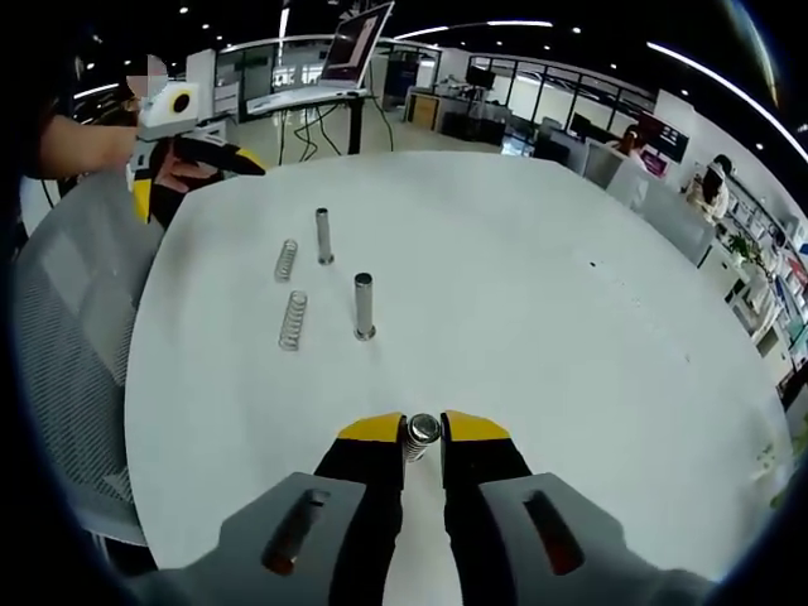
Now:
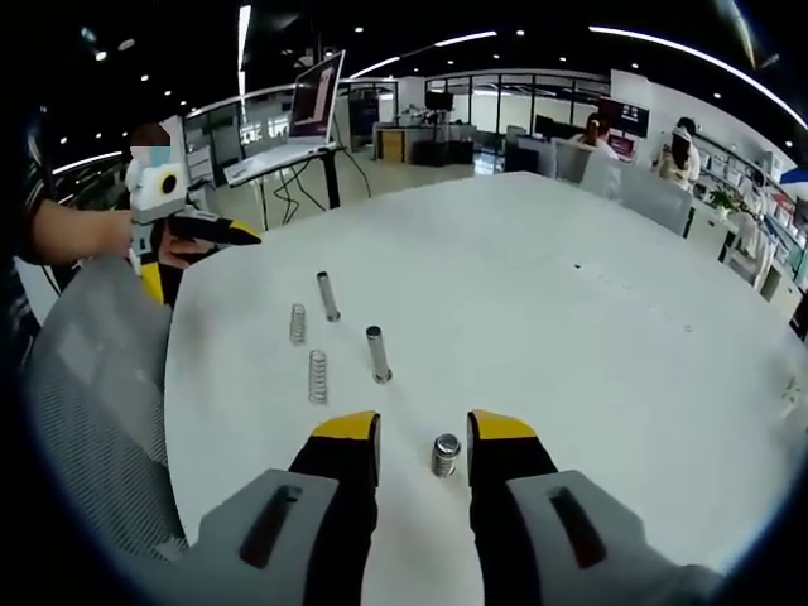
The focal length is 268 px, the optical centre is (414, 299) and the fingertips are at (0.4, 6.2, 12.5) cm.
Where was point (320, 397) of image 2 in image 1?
[291, 343]
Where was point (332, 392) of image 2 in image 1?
[305, 339]
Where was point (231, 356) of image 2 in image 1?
[210, 285]
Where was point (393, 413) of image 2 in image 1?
[368, 375]
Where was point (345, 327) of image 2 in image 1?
[335, 271]
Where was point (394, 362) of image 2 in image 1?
[378, 318]
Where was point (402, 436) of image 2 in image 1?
[372, 402]
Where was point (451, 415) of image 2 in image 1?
[428, 391]
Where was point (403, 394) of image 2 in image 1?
[382, 354]
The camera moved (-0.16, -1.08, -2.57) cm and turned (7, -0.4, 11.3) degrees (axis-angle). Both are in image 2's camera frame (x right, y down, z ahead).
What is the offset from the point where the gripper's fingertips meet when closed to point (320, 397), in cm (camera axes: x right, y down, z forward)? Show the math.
Same point in image 1: (291, 343)
Lens distortion: small
With the camera's turn undone = (291, 343) rotated by (-7, 0.4, -11.3) degrees = (304, 401)
Parallax in x = 304 - 320 = -16 px
Pixels from centre = 304 - 414 = -110 px
Depth = (focal length * move right - pixels from centre * move ahead) / parallax = (268 * (-0.16) - (-110) * (-2.57)) / (-16) = (-42.88 - 282.7) / (-16) = -325.58 / (-16) = 20.3 cm
Right of the camera: about -7.9 cm
Down from the camera: about 8.2 cm
From the fingertips = (right, down, depth) - fingertips = (-7.9, 8.2, 20.3) - (0.4, 6.2, 12.5) = (-8.3, 2.0, 7.8) cm
Between the fingers? no
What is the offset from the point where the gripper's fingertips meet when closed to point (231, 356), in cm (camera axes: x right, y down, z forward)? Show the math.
Same point in image 1: (210, 285)
Lens distortion: too large to triangulate
Depth by eye: about 24.5 cm
Right of the camera: about -20.5 cm
Down from the camera: about 6.5 cm
From the fingertips = (right, down, depth) - fingertips = (-20.5, 6.5, 24.5) - (0.4, 6.2, 12.5) = (-20.9, 0.3, 12.0) cm
Between the fingers? no
